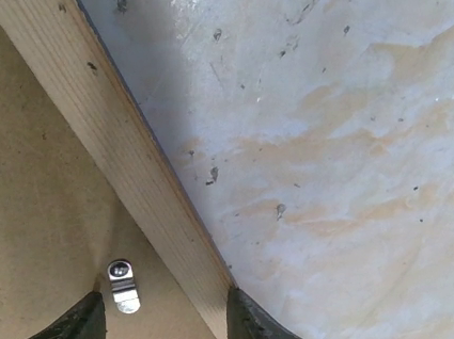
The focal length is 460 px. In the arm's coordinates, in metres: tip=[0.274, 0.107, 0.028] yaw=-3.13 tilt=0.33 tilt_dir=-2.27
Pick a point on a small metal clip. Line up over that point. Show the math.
Small metal clip: pixel (125, 293)
Going straight down, the gripper lands at: (161, 282)
Offset right in the picture ~ -0.013 m
Offset up in the picture ~ -0.001 m
Picture right, in the arm's axes = (cos(yaw), sin(yaw)) = (cos(-3.13), sin(-3.13)) = (-1.000, -0.012)
Picture up, in the arm's axes = (-sin(yaw), cos(yaw)) = (0.012, -1.000)
Move = offset right * picture right + offset up * picture up = -0.013 * (-1.000, -0.012) + (-0.001) * (0.012, -1.000) = (0.013, 0.001) m
Target = tip + move = (0.274, 0.107) + (0.013, 0.001) = (0.287, 0.108) m
Length of the move = sqrt(0.013**2 + 0.001**2) = 0.013 m
Lined up already (within 0.02 m)? 0.013 < 0.02, so yes
